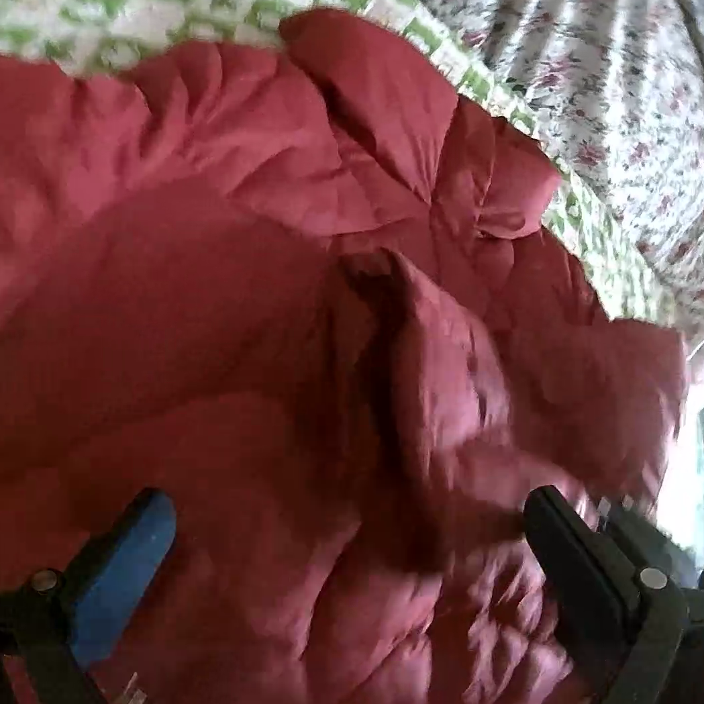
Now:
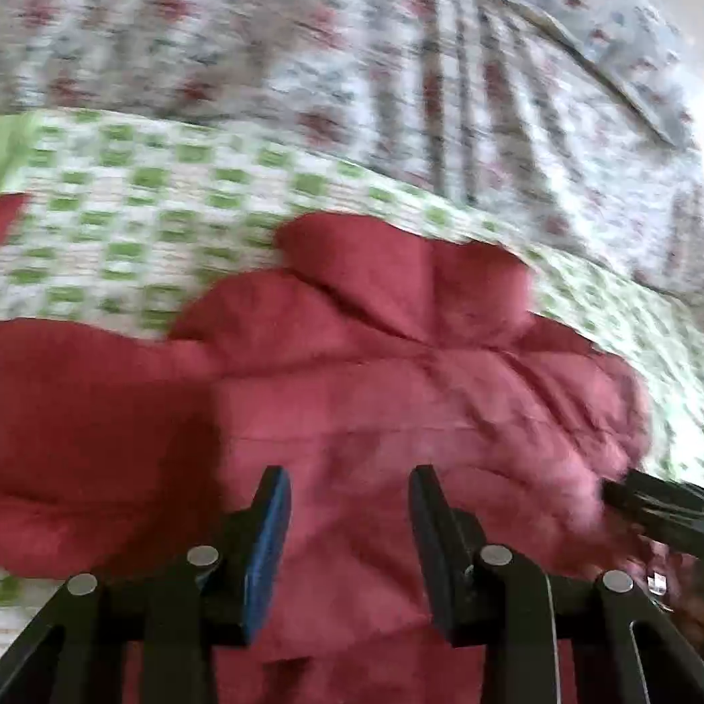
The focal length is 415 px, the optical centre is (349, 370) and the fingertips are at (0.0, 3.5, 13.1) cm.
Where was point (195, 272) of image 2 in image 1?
[173, 33]
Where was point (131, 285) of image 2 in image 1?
[94, 34]
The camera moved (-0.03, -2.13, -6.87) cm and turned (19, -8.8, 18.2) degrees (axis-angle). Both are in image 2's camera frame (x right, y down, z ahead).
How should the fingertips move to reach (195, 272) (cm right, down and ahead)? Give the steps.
In image 1: (173, 33)
Lens distortion: too large to triangulate
Estimated depth: about 32.4 cm
Right of the camera: about -12.9 cm
Down from the camera: about -8.2 cm
Offset = (right, down, depth) - fingertips = (-12.9, -8.2, 32.4) - (0.0, 3.5, 13.1) = (-12.9, -11.7, 19.3) cm
Would the fingertips close on that exact spot? no
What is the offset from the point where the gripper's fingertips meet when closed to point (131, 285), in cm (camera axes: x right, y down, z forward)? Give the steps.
In image 1: (94, 34)
Lens distortion: too large to triangulate
Estimated depth: about 29.2 cm
Right of the camera: about -17.2 cm
Down from the camera: about -6.7 cm
Offset = (right, down, depth) - fingertips = (-17.2, -6.7, 29.2) - (0.0, 3.5, 13.1) = (-17.2, -10.2, 16.1) cm
Would the fingertips close on that exact spot? no
